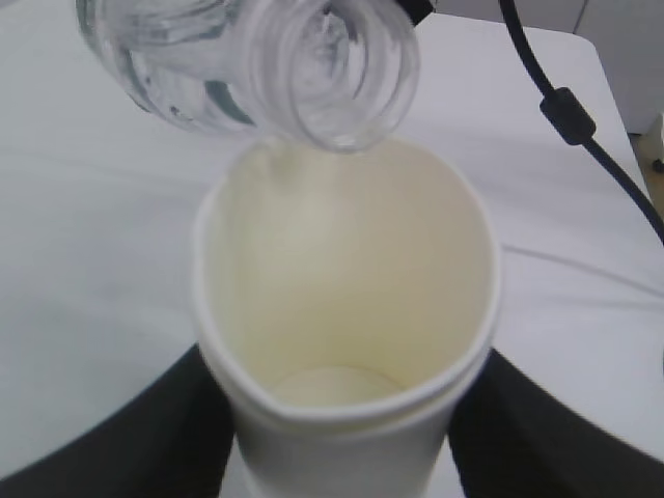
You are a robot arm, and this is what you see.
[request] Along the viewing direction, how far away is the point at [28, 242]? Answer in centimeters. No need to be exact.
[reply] 27
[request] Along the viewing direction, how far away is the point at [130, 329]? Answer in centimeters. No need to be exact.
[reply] 23
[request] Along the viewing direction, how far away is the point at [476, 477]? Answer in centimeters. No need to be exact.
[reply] 9
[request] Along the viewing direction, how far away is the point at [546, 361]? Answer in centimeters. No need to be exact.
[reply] 23
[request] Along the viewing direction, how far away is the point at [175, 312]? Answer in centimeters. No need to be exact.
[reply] 24
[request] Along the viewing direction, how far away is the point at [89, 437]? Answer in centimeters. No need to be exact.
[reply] 8
